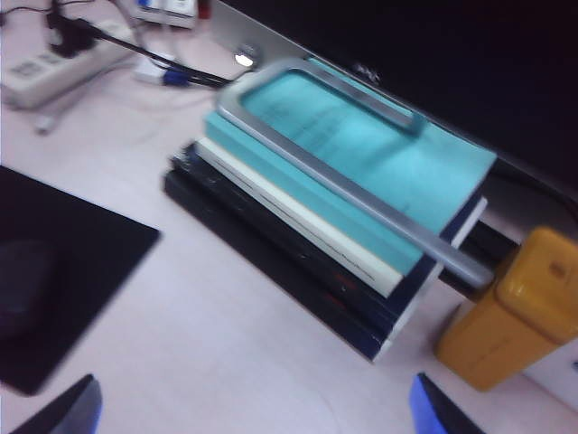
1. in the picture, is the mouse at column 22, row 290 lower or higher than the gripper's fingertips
higher
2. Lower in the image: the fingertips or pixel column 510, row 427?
pixel column 510, row 427
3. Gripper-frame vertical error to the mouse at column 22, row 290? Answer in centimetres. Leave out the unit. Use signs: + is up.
-14.7
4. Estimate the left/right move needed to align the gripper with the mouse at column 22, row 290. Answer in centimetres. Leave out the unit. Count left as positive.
+21.8
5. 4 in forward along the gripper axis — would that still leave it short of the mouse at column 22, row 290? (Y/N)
Y
